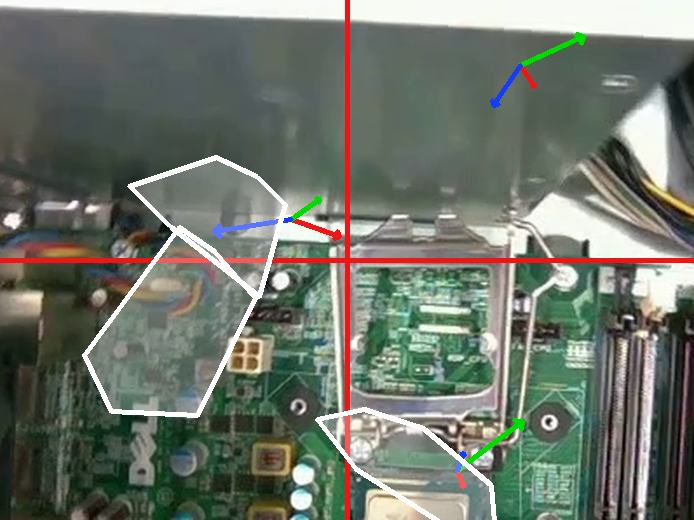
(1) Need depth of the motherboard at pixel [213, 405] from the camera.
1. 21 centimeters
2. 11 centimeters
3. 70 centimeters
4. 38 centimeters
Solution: 1.
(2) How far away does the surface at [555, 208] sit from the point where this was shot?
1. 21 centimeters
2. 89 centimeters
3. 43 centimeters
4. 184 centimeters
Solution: 1.
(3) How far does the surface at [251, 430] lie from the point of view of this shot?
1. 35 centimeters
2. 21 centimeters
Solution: 2.
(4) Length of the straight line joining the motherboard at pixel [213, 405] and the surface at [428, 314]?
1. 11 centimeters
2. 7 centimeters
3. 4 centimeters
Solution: 2.
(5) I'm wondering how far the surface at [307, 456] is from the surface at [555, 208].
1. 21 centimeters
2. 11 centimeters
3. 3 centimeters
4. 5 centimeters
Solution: 2.
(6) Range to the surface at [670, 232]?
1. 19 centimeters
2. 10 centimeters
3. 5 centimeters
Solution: 1.
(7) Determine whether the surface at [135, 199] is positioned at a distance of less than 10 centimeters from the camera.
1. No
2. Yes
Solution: 1.
